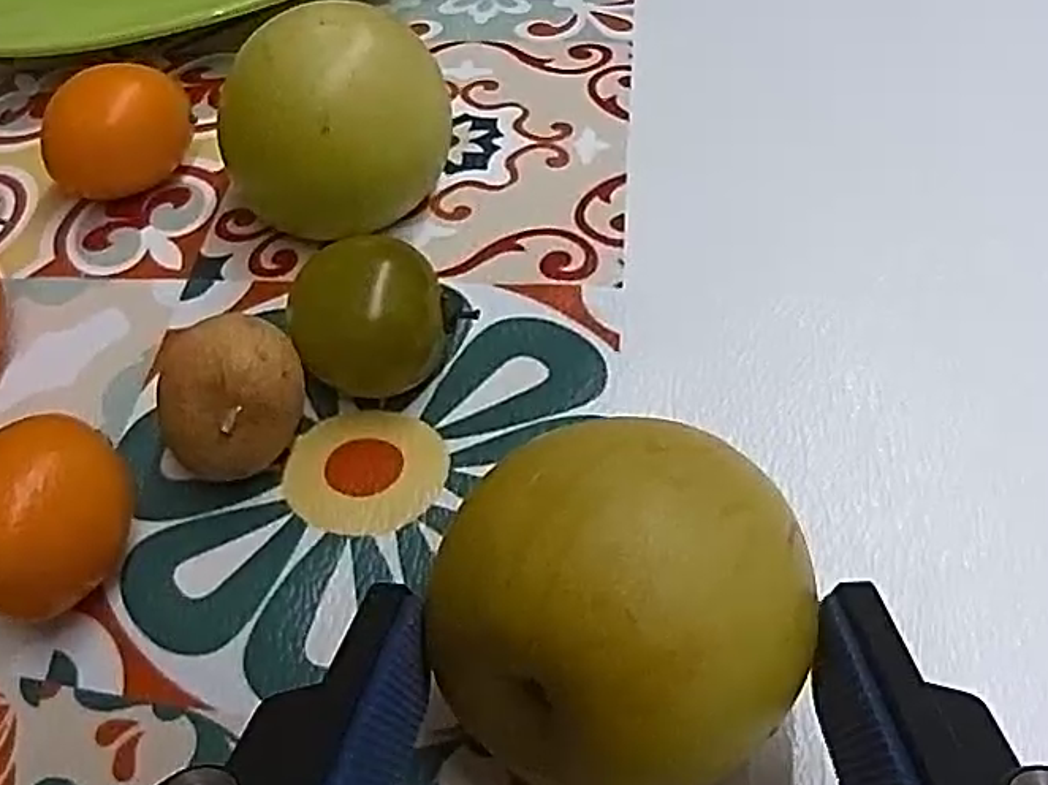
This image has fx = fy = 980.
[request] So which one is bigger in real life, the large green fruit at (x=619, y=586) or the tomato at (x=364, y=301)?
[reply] the large green fruit
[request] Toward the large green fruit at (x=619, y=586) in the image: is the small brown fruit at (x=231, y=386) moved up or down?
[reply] down
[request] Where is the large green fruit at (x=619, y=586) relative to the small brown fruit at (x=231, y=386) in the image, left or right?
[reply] right
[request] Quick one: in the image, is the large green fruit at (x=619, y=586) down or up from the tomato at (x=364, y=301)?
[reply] down
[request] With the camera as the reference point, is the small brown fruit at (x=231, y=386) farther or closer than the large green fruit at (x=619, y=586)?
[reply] farther
